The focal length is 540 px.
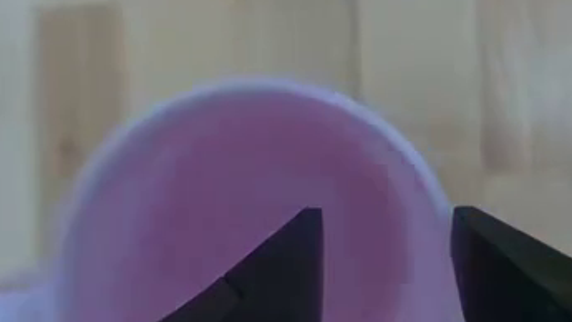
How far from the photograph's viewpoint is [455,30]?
190mm

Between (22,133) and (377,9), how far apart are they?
0.148 m

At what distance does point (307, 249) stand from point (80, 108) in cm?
16.0

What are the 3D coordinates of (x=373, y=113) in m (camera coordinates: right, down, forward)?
(0.032, -0.017, 0.194)

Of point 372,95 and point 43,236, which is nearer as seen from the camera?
point 372,95

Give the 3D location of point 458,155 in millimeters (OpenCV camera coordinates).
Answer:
(63, -2, 191)

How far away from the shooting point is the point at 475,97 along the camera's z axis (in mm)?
189

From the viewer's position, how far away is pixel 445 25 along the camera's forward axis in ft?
0.624

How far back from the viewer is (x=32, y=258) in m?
0.224

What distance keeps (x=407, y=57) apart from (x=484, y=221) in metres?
0.112

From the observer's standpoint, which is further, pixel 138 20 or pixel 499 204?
pixel 138 20

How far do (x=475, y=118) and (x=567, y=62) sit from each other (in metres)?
0.039

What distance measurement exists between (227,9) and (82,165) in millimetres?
84

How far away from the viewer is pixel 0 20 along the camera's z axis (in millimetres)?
225

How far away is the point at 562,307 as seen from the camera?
63 mm

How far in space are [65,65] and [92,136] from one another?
3.1 centimetres

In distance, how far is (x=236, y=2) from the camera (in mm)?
205

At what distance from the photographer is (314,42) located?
20.0cm

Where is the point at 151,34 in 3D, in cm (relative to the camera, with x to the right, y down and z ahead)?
(-5.2, -5.0, 21.2)

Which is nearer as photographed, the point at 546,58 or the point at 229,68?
the point at 546,58

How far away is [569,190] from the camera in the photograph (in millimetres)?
184
